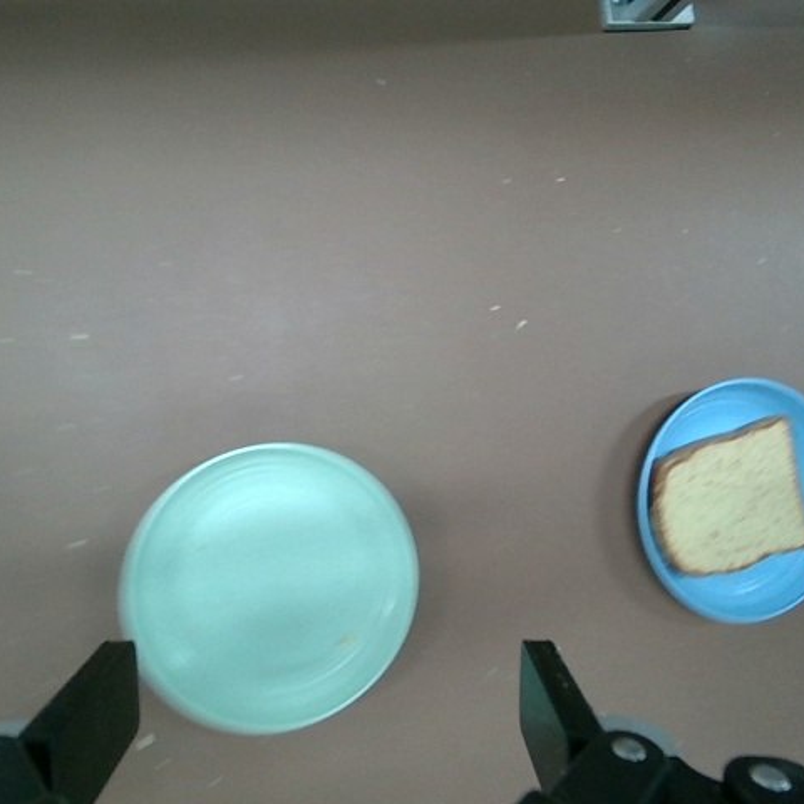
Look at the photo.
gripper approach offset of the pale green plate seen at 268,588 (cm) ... 29.3
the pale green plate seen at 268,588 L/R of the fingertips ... left
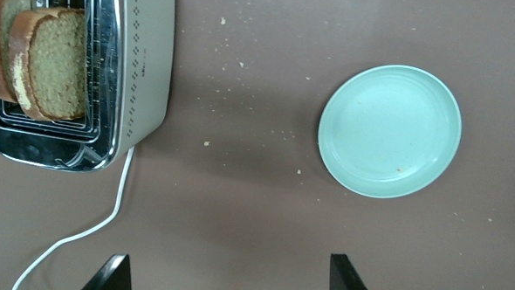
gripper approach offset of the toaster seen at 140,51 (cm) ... 21.4
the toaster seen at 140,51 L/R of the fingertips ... left
